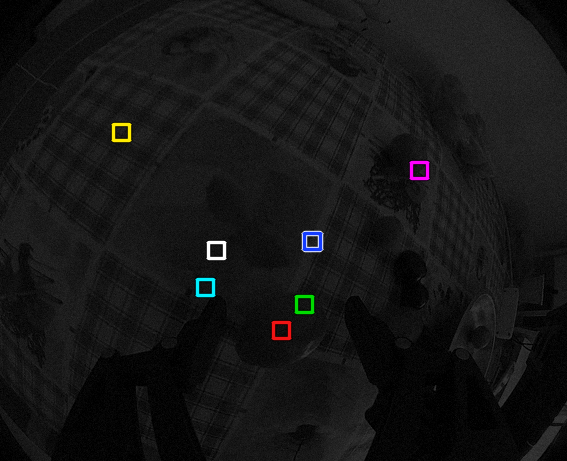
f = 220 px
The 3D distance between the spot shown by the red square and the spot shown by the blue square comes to 68 millimeters.
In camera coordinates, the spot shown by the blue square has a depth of 151 millimeters.
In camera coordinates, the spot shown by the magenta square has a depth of 179 millimeters.
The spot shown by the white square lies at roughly 128 millimeters from the camera.
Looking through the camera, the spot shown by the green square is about 109 millimeters away.
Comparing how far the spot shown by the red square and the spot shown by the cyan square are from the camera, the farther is the spot shown by the cyan square.
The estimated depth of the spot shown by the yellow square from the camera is 114 millimeters.
